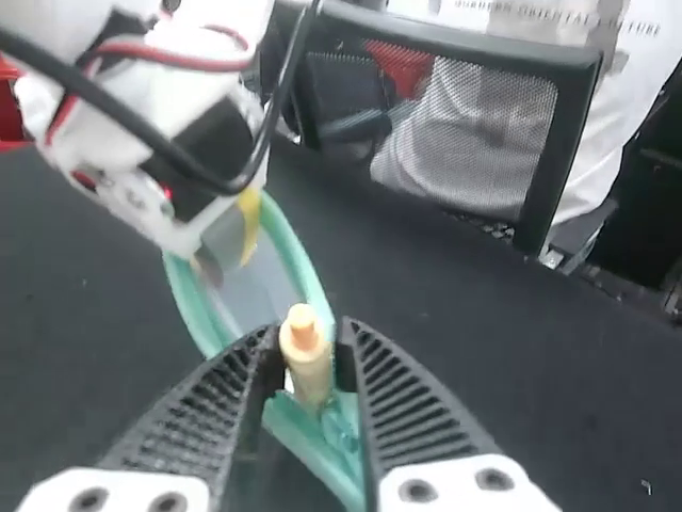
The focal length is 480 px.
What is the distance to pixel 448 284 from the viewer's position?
1.371 ft

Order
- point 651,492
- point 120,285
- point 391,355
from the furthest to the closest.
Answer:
1. point 120,285
2. point 651,492
3. point 391,355

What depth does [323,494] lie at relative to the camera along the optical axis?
284 mm

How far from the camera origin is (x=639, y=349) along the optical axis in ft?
1.244

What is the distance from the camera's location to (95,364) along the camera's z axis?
0.339 meters

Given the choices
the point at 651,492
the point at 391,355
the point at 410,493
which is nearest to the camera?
the point at 410,493

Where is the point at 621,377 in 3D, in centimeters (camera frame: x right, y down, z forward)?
(21.2, 9.3, 35.9)

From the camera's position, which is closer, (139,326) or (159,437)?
(159,437)

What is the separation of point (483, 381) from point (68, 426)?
278mm

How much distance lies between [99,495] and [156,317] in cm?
31.8

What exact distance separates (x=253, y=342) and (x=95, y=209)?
40.3 centimetres

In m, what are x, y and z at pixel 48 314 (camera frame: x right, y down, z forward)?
(-0.217, 0.048, 0.369)

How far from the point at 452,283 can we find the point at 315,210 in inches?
6.02

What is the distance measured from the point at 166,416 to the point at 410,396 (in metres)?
0.048

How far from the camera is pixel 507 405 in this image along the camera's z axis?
0.336 m

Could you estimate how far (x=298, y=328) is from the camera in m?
0.118

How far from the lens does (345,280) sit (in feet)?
1.361

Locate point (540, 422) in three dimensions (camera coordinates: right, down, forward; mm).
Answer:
(139, 116, 328)

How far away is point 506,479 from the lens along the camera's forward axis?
0.076m

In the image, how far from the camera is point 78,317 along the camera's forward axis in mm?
369

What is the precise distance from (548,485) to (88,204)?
44.7cm

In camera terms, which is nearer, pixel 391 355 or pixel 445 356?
pixel 391 355

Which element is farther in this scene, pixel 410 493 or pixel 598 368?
pixel 598 368
